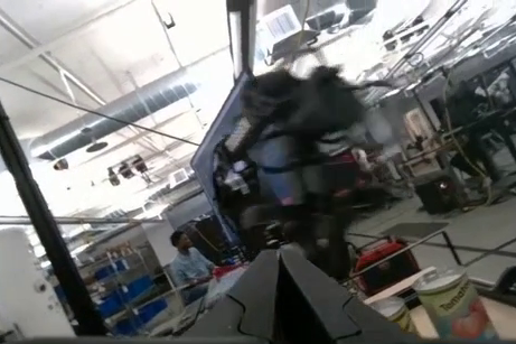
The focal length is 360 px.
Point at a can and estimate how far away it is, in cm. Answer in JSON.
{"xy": [449, 298], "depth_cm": 44.8}
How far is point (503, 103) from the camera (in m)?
4.632
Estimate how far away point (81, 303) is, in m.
0.787
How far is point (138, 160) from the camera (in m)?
5.212
